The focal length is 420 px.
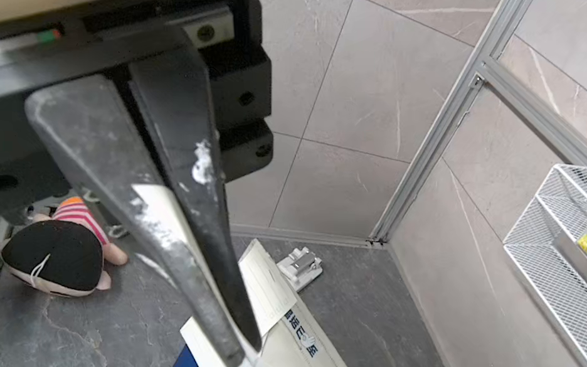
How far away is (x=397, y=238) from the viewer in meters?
0.99

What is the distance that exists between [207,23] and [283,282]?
282 mm

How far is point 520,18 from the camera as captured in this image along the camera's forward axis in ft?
2.44

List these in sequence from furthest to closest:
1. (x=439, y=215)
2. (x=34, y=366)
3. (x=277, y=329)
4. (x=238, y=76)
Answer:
(x=439, y=215) → (x=34, y=366) → (x=277, y=329) → (x=238, y=76)

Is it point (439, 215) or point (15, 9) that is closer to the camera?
point (15, 9)

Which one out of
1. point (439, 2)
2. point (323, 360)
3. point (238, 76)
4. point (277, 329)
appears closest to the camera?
point (238, 76)

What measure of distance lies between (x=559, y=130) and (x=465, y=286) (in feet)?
1.01

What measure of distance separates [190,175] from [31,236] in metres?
0.55

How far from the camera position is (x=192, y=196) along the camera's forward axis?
0.382 feet

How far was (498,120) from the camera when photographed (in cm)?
75.7

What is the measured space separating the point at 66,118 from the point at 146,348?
54.5 centimetres

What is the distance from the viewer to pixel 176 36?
0.442ft

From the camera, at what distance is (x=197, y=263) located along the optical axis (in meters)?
0.11

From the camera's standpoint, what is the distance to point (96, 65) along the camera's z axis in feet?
0.41

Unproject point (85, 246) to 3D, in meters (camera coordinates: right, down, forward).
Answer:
(-0.272, 0.084, 0.603)

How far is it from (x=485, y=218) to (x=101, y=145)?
752mm

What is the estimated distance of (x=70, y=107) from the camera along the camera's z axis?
11.8 centimetres

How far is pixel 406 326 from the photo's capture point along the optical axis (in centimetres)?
77.3

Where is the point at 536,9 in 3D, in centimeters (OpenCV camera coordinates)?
(41.9, -27.5, 71.5)

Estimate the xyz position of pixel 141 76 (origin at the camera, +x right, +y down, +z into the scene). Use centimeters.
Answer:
(-4.0, -2.6, 12.6)

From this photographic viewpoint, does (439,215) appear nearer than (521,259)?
No

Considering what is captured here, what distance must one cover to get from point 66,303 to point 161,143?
58.7 cm

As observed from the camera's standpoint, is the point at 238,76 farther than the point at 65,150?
Yes
